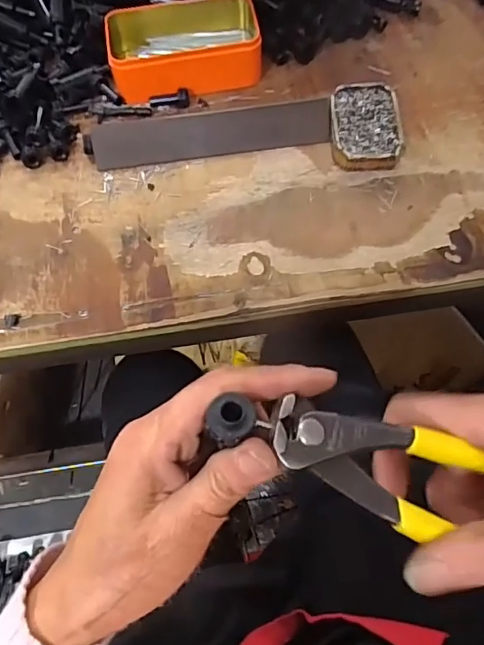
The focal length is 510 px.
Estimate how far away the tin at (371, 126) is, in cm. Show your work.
Edge pixels: (368, 82), (368, 170)
Real span: about 8.1 cm
Apparent span = 170 - 82 = 88 px
Depth = focal length * real span / apparent span = 510 * 8.1 / 88 = 46.9 cm
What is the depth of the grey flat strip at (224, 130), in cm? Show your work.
Edge pixels: (91, 147), (329, 121)
Real span: about 22.2 cm
Apparent span = sqrt((329 - 91)^2 + (147 - 121)^2) = 239 px
Depth = focal length * real span / apparent span = 510 * 22.2 / 239 = 47.4 cm
